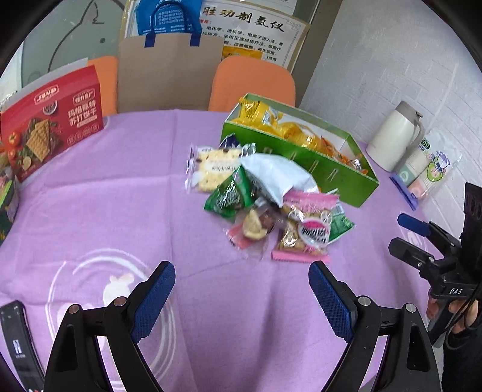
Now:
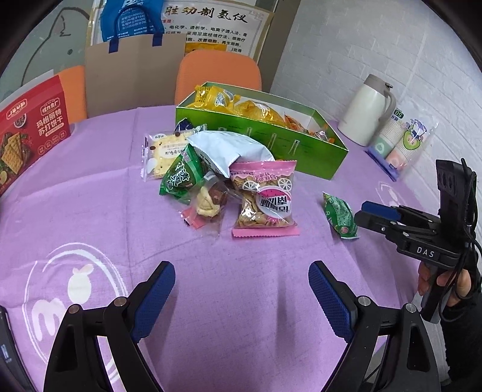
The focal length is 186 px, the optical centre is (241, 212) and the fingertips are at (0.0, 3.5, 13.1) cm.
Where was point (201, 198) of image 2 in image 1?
[250, 221]
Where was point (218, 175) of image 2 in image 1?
[269, 201]
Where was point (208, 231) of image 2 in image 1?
[252, 252]
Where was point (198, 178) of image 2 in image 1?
[248, 201]
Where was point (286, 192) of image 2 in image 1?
[326, 226]
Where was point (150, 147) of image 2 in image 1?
[196, 159]
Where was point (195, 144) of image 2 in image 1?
[247, 167]
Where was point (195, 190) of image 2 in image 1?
[243, 212]
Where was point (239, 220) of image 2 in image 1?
[280, 244]
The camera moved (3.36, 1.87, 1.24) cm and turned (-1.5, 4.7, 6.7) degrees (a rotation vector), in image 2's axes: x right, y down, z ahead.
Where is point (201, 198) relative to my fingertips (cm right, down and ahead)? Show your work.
Same point in image 1: (250, 221)
Lens distortion: small
Without the rotation = (250, 221) rotated by (1.5, -4.7, -6.7) degrees = (235, 216)
Disparity in x = 235 - 201 = 34 px
Pixels from centre = 235 - 241 = -6 px
Depth = (focal length · move right - pixels from centre · move ahead) / disparity = (186 · 3.36 - (-6) · 1.24) / 34 = (624.96 - (-7.44)) / 34 = 632.4 / 34 = 18.6 cm
Right of the camera = (x - centre x) · depth / focal length = (201 - 241) · 18.6 / 186 = -4.0 cm
Down from the camera = (y - centre y) · depth / focal length = (198 - 212) · 18.6 / 186 = -1.4 cm
From the fingertips = (right, down, depth) - fingertips = (-4.0, -1.4, 18.6) - (0.0, 3.5, 13.1) = (-4.0, -4.9, 5.5) cm
Is that point where the fingertips would close? no
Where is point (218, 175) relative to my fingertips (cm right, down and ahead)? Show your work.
Same point in image 1: (269, 201)
Lens distortion: small
Without the rotation = (269, 201) rotated by (1.5, -4.7, -6.7) degrees = (252, 194)
Disparity in x = 252 - 218 = 34 px
Pixels from centre = 252 - 241 = 11 px
Depth = (focal length · move right - pixels from centre · move ahead) / disparity = (186 · 3.36 - 11 · 1.24) / 34 = (624.96 - 13.64) / 34 = 611.32 / 34 = 18.0 cm
Right of the camera = (x - centre x) · depth / focal length = (218 - 241) · 18.0 / 186 = -2.2 cm
Down from the camera = (y - centre y) · depth / focal length = (175 - 212) · 18.0 / 186 = -3.6 cm
From the fingertips = (right, down, depth) - fingertips = (-2.2, -3.6, 18.0) - (0.0, 3.5, 13.1) = (-2.2, -7.1, 4.9) cm
Is that point where the fingertips would close? no
